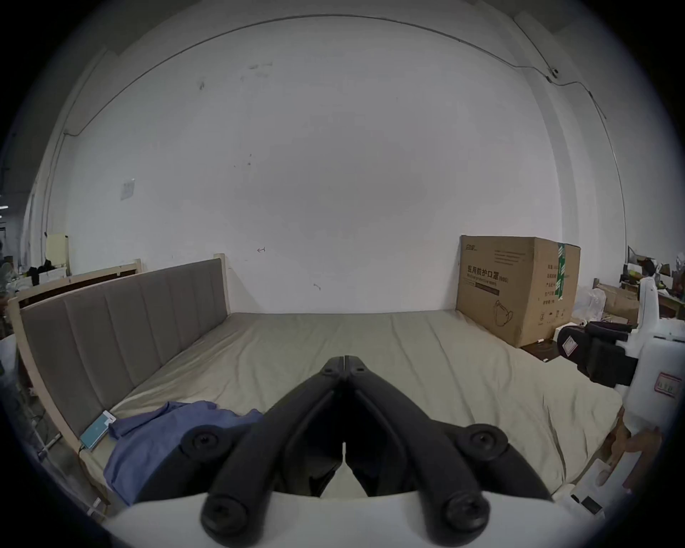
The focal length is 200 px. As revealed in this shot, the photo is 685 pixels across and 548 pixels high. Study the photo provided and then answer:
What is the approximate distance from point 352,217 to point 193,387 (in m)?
1.096

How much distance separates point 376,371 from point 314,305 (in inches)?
26.09

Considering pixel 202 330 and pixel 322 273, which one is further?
pixel 322 273

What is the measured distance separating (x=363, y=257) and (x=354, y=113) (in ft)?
3.065

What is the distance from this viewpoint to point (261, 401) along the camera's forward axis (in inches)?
18.45

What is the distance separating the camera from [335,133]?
1.041m

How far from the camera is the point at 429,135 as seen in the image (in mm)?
1044

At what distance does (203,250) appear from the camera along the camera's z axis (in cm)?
112.4

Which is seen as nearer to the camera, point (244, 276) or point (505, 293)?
point (505, 293)

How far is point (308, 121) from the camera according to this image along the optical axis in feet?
3.342

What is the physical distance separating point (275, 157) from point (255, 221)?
41.2cm

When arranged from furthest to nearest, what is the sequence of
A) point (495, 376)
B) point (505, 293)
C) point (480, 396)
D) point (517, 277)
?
1. point (505, 293)
2. point (517, 277)
3. point (495, 376)
4. point (480, 396)

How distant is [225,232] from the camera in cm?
111.3

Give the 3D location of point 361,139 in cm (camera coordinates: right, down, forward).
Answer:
(11.1, -82.0, 105.1)

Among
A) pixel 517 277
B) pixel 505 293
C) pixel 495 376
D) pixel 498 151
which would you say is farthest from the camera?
pixel 498 151

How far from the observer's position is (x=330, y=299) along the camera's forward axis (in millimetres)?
1207

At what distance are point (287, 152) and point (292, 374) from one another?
116.6cm

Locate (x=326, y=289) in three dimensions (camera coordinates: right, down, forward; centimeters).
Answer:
(-9.7, 8.4, 119.7)

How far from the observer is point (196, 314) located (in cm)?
80.6

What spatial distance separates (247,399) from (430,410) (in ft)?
1.669

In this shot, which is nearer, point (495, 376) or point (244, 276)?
point (495, 376)

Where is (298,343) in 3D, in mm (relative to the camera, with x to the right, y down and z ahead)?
(-192, 296, 829)

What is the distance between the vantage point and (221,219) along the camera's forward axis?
1100 mm
